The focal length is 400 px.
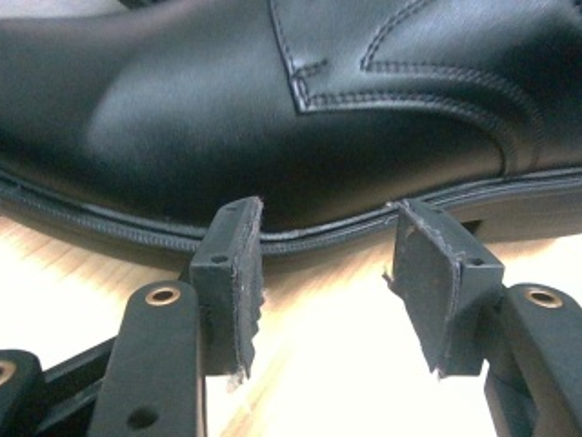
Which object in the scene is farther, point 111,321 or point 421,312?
point 111,321

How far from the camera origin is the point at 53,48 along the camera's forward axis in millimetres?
135

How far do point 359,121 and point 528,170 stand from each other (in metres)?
0.074

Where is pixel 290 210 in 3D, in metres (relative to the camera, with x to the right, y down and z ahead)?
(0.000, -0.002, 0.121)

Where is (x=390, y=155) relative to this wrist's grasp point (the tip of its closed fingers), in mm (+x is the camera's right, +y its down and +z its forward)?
(23, -23, 20)

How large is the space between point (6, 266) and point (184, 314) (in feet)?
0.451

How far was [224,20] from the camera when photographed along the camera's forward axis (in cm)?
13.0

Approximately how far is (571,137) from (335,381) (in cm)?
12.5

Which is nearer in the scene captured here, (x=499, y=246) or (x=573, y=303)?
(x=573, y=303)

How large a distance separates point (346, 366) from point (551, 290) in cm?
9.6

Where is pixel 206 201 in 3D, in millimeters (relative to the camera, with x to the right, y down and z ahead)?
(-25, -5, 115)

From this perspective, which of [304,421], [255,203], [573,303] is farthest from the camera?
[304,421]

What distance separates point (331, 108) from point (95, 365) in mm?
94

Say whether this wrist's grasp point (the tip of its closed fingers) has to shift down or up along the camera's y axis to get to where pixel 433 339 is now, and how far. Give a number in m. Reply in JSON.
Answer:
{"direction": "down", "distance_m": 0.023}

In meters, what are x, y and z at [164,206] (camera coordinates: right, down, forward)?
(-0.037, -0.003, 0.115)

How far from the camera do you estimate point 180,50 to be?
5.08 inches

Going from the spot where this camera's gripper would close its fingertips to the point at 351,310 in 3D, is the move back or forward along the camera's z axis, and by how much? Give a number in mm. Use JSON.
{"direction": "forward", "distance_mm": 52}

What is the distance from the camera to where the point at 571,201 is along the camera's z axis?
6.17 inches

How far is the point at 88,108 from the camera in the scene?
126mm

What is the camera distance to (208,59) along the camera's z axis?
0.126 metres

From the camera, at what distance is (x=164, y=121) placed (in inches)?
4.88

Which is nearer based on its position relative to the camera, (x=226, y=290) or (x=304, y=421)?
(x=226, y=290)

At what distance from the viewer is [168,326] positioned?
6.1 centimetres

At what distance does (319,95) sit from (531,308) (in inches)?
3.32

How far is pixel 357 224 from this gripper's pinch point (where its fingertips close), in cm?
2.1

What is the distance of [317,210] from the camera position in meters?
0.126

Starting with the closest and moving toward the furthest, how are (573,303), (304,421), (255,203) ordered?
(573,303) < (255,203) < (304,421)
